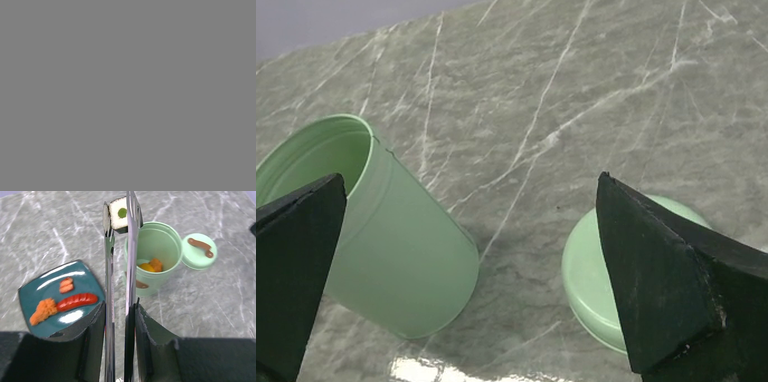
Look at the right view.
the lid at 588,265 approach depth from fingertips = 4.2 centimetres.
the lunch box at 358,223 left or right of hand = Left.
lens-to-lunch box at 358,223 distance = 25.4 centimetres.
